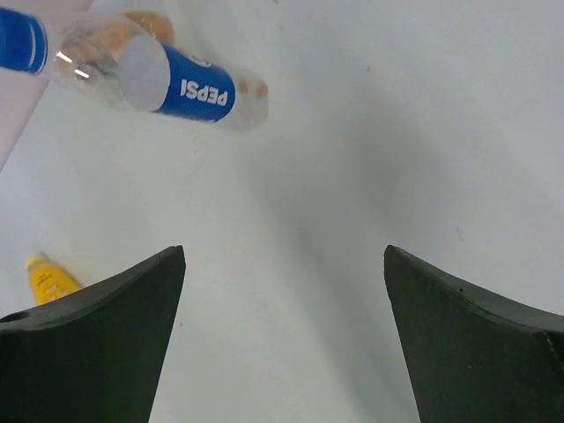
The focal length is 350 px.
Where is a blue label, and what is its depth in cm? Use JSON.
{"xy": [200, 94], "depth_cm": 27.0}
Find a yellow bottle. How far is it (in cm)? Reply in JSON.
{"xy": [51, 282], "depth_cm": 54.6}
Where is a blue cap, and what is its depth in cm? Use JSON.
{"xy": [22, 34], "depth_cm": 17.7}
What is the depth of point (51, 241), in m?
0.603
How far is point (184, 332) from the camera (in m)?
0.467
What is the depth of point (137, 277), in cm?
10.5
